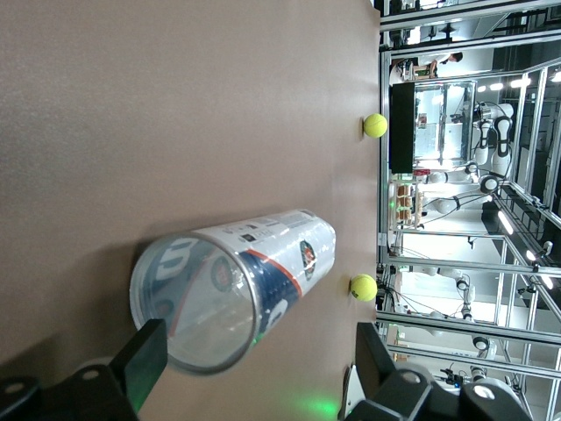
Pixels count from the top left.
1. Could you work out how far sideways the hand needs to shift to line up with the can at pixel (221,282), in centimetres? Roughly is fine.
Left by 4 cm
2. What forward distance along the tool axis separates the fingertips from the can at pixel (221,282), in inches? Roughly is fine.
4 in
